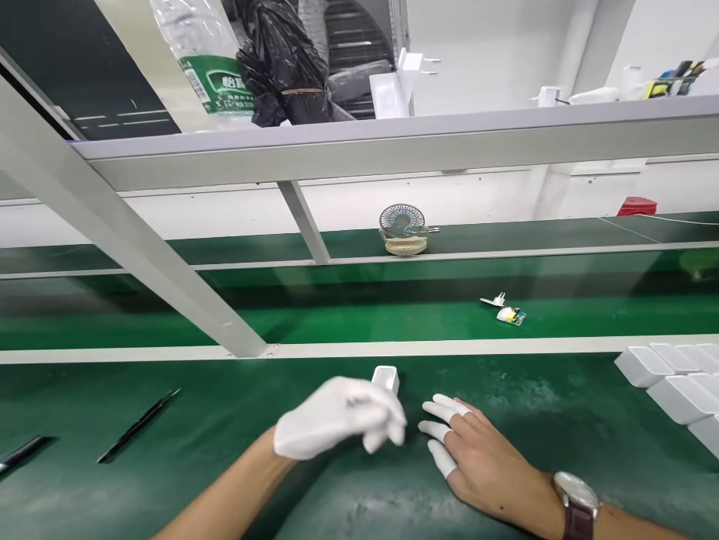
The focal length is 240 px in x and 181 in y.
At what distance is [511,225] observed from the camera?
100.1 cm

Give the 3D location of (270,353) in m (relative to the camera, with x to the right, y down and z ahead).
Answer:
(-0.174, 0.224, 0.541)

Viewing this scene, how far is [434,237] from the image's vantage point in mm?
1037

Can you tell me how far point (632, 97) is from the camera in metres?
0.208

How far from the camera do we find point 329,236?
1.007 m

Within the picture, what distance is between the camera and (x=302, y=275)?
0.830 m

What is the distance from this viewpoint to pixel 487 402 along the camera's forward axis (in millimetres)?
329

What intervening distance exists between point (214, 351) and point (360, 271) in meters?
0.444

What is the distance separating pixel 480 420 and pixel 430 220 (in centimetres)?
264.1

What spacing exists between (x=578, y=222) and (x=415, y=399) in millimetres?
1255

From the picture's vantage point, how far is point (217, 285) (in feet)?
2.336

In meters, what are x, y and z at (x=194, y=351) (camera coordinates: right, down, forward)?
(-0.327, 0.221, 0.578)

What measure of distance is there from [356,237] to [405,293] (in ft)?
1.362

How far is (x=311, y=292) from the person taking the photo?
0.719 metres

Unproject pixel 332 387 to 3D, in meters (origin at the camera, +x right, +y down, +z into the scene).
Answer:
(-0.027, 0.165, 0.267)

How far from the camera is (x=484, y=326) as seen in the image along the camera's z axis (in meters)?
0.472

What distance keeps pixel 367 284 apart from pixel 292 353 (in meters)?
0.303
